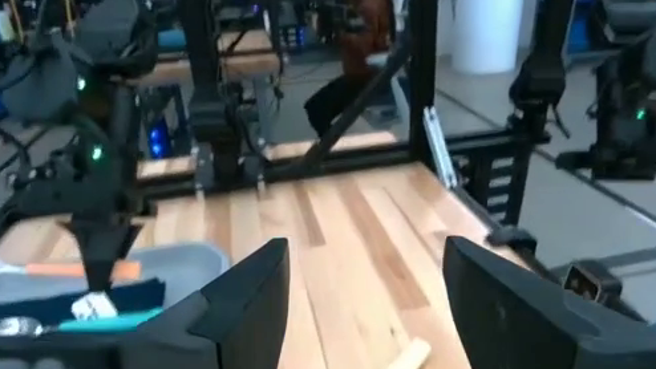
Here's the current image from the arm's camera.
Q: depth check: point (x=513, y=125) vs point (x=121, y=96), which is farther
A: point (x=513, y=125)
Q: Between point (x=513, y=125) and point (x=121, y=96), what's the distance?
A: ~750 mm
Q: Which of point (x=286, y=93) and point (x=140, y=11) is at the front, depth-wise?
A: point (x=140, y=11)
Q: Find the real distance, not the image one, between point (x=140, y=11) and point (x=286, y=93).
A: ~3393 mm
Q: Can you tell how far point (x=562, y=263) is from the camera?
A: ~1849 mm
